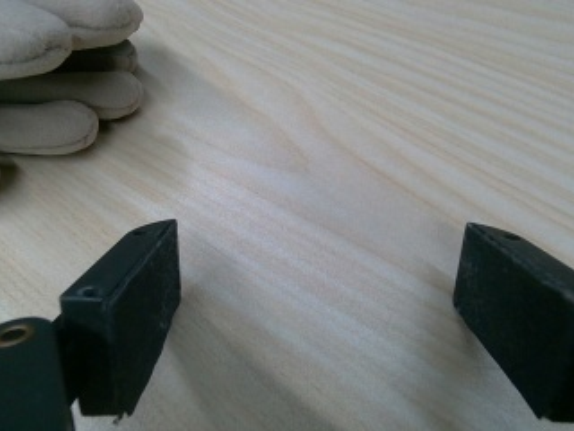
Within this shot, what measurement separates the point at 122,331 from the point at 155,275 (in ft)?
0.049

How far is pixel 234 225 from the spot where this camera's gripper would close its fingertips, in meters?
0.024

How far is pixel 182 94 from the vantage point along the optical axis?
0.144m

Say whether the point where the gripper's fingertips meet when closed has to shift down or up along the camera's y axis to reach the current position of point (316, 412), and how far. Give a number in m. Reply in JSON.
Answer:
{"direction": "down", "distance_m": 0.039}

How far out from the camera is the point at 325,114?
0.140 metres

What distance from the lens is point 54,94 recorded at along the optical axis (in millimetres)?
126

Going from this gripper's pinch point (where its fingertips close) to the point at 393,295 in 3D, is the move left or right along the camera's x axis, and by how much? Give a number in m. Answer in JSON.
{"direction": "right", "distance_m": 0.023}

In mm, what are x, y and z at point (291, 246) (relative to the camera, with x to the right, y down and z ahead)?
(1, 9, 115)

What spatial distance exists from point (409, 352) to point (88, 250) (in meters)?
0.095

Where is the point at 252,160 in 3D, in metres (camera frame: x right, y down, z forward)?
(-0.012, -0.018, 0.130)

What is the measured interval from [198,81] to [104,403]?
0.118 m

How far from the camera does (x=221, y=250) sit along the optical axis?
11.5 centimetres

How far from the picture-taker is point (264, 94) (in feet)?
0.473

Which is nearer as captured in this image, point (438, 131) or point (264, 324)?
point (264, 324)

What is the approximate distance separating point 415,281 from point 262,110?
0.078 m

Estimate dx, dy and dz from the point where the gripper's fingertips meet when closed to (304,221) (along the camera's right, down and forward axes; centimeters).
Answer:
(-0.1, -0.7, 0.7)

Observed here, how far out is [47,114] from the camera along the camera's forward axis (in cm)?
12.2

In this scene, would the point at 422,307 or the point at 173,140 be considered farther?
the point at 173,140

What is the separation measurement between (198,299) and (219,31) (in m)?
0.113

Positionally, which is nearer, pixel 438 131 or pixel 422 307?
pixel 422 307

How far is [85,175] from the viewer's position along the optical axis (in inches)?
4.98

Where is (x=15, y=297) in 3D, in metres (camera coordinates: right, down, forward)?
(-0.076, 0.023, 0.107)

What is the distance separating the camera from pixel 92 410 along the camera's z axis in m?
0.062

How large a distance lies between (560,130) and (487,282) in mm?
90

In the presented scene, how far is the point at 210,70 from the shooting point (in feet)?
0.491
